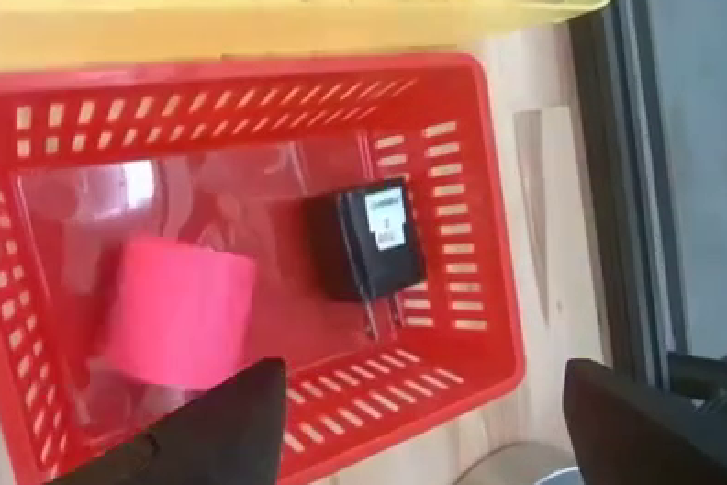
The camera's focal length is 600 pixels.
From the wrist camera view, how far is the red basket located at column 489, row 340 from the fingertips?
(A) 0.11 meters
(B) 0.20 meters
(A) 0.11 meters
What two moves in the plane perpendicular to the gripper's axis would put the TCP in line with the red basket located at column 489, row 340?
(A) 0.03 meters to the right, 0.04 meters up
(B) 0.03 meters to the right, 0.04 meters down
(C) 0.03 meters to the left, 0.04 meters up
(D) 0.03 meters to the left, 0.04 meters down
(B) 0.03 meters to the right, 0.04 meters down
